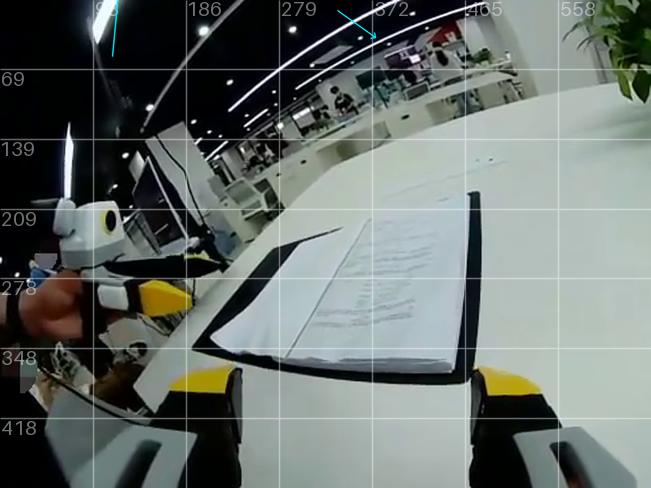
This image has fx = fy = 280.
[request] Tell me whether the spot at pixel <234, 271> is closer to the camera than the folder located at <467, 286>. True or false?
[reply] False
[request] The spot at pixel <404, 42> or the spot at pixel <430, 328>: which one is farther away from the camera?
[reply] The spot at pixel <404, 42>
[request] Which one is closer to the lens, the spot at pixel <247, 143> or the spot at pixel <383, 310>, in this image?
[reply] The spot at pixel <383, 310>
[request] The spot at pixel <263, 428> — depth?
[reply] 233 mm
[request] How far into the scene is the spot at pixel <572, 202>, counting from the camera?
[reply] 246 mm
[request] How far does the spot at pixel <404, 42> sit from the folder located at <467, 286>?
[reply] 7292 mm
